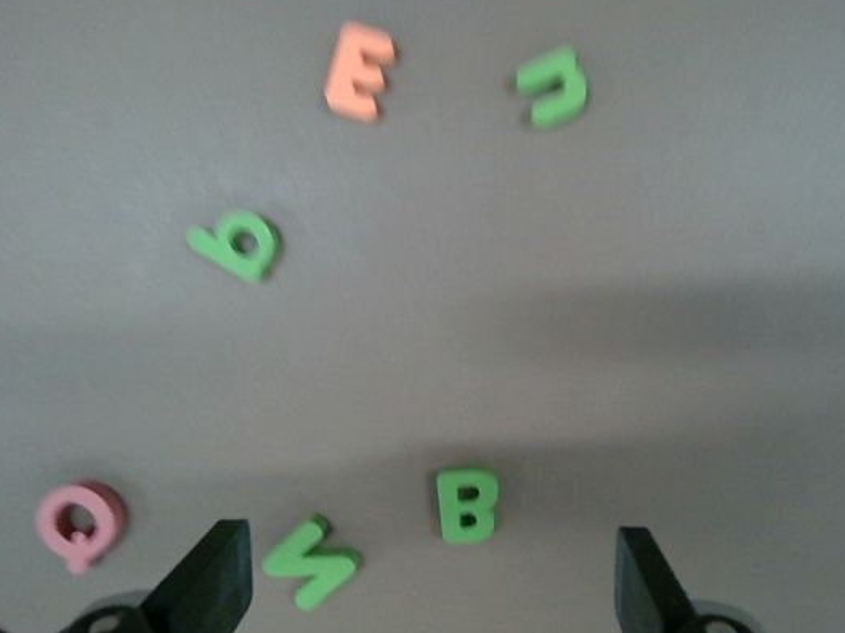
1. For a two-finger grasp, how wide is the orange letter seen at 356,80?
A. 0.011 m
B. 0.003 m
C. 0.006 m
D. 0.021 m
D
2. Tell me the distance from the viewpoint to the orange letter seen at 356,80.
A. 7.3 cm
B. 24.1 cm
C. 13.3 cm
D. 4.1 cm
B
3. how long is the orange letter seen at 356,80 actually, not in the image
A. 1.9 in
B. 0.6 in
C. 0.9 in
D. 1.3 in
D
